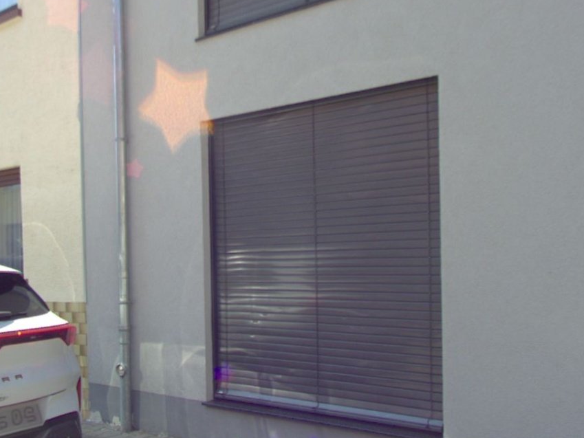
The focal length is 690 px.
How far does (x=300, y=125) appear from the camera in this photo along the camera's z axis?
16.8 ft

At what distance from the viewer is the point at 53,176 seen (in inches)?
257

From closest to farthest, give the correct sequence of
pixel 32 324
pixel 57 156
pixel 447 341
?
pixel 32 324
pixel 447 341
pixel 57 156

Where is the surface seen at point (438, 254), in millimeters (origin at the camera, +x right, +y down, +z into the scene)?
(907, 224, 4557)

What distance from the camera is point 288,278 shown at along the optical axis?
5110mm

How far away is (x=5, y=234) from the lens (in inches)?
310

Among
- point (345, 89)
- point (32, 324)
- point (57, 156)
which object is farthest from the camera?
point (57, 156)

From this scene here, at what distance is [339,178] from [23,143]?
3607mm

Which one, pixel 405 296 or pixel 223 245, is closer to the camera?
pixel 405 296

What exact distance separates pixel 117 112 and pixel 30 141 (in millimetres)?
1480

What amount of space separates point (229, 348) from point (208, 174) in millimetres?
1362

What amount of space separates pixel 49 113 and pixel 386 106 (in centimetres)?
351

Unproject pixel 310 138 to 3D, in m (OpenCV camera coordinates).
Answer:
(0.13, -0.56, 5.06)

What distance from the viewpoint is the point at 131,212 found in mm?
5892

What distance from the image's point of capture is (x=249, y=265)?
5338mm

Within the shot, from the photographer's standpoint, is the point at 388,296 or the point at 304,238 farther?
the point at 304,238

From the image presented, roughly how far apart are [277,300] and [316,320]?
324 mm

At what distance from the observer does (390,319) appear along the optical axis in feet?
15.4

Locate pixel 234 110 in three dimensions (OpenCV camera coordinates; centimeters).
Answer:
(-45, -81, 533)

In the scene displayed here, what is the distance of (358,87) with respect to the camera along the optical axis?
188 inches

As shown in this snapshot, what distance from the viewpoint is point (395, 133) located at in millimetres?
4693

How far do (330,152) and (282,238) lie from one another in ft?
2.35

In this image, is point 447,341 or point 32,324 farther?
point 447,341
